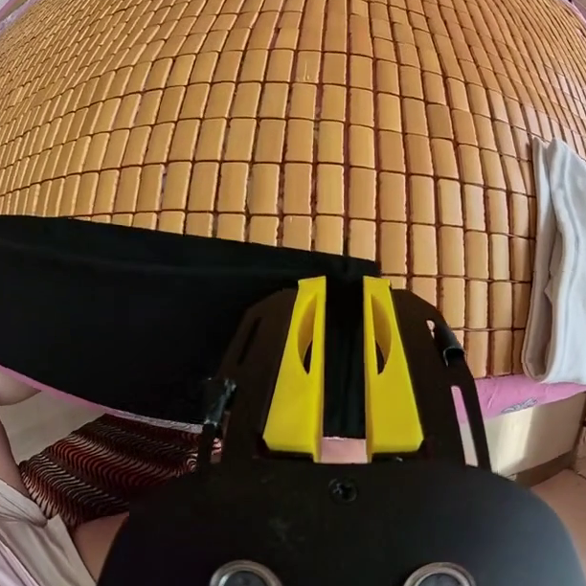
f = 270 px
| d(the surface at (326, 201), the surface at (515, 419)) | 1079 mm |
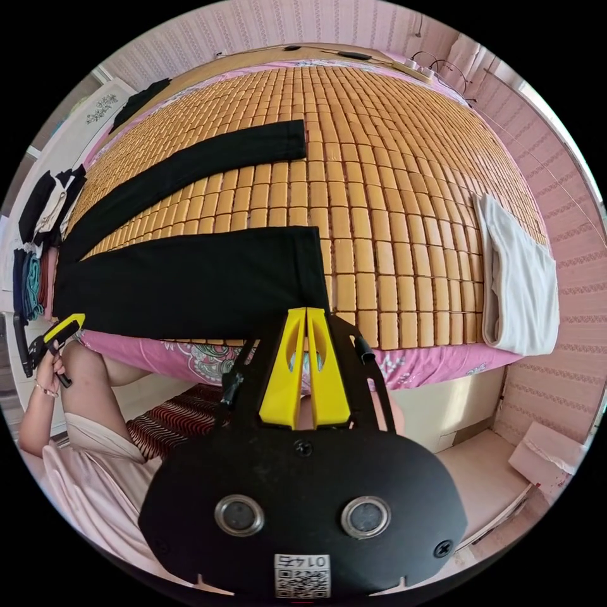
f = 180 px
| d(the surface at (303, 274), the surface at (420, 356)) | 163 mm |
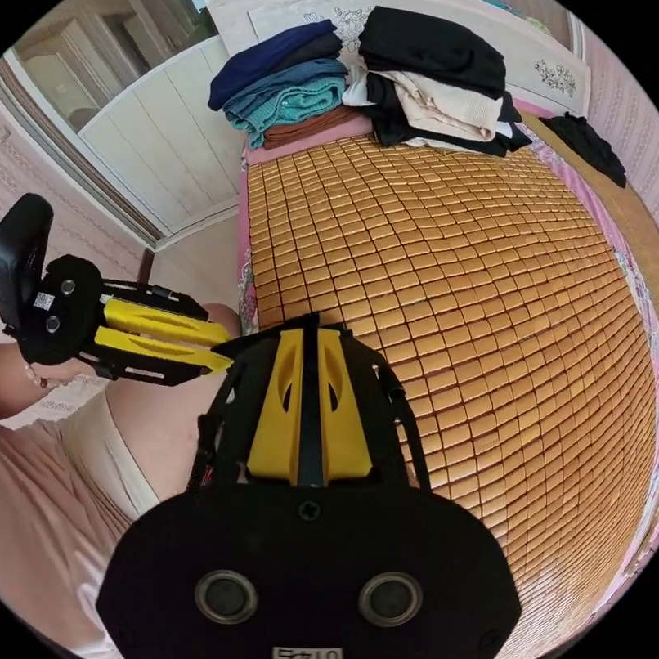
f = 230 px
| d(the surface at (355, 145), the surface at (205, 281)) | 998 mm |
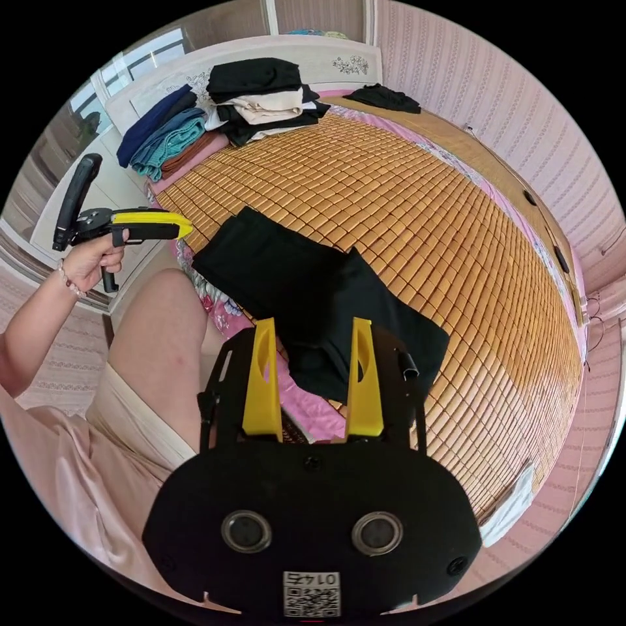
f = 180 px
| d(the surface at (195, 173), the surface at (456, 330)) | 854 mm |
